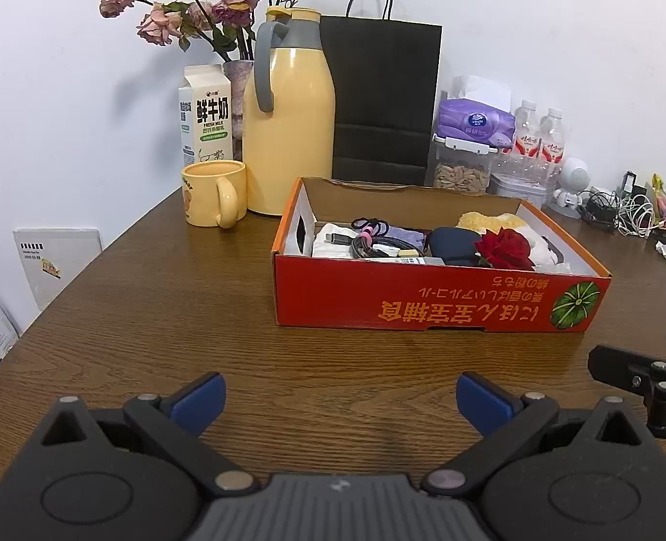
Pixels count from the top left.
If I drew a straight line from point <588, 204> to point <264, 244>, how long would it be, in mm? Just about 727 millimetres.
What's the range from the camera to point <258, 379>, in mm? Its depth is about 258 millimetres.
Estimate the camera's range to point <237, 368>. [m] Roughly 0.266 metres from the viewpoint.
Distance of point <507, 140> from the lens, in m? I'd estimate 0.545 metres.
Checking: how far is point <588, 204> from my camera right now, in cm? About 68.1 centimetres from the camera.
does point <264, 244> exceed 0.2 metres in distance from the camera Yes
